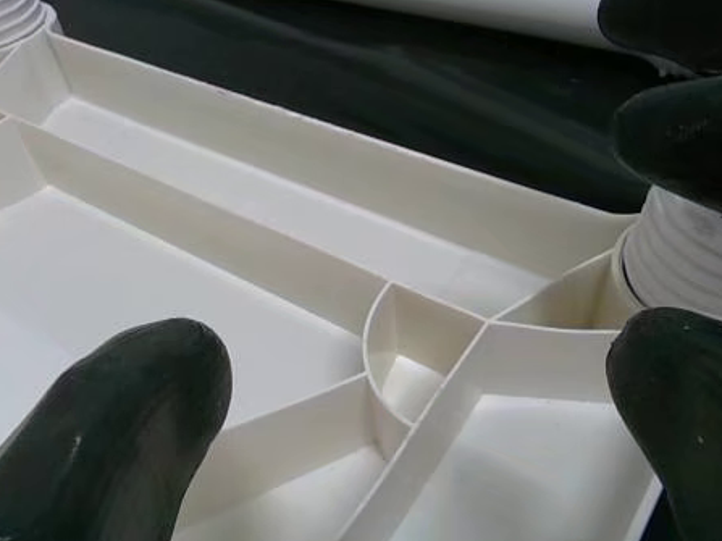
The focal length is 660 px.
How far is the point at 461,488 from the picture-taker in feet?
0.560

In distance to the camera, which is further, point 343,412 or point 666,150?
point 343,412

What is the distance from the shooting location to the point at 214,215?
235mm

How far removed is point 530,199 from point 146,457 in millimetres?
168

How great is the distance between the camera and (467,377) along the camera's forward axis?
0.587 ft

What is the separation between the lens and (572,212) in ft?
0.674

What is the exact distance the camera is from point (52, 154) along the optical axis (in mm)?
272

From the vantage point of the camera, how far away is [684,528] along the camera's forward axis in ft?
0.266

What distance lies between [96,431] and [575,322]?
6.40 inches

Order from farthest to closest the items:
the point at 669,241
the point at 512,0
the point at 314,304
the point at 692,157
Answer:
the point at 512,0 → the point at 314,304 → the point at 669,241 → the point at 692,157

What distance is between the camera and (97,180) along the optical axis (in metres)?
0.265

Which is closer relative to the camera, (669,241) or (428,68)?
(669,241)

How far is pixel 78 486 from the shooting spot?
5.9cm

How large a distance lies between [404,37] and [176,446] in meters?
0.294

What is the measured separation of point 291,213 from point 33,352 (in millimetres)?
108

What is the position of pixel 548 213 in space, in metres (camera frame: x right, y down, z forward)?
(0.060, -0.018, 0.211)

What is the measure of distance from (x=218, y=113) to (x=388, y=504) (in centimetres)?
18.6

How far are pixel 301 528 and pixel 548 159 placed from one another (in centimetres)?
17.4

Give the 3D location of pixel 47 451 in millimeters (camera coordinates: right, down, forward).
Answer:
(-30, 17, 61)

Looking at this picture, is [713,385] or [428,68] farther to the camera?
[428,68]

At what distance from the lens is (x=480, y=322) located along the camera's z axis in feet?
0.599

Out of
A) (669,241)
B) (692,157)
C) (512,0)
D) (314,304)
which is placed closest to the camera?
(692,157)

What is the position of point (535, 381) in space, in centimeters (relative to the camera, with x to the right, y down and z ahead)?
(4.8, 3.1, 18.1)
